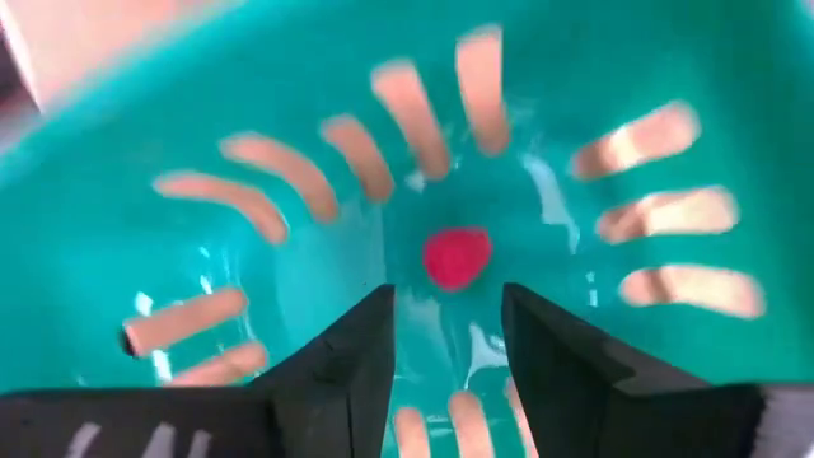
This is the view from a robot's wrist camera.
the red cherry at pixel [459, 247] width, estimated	30 millimeters
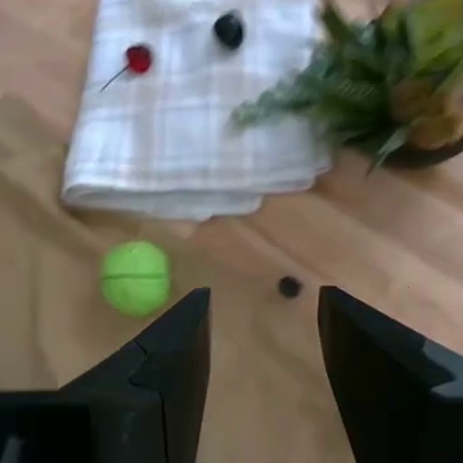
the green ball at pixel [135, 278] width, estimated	47 millimeters
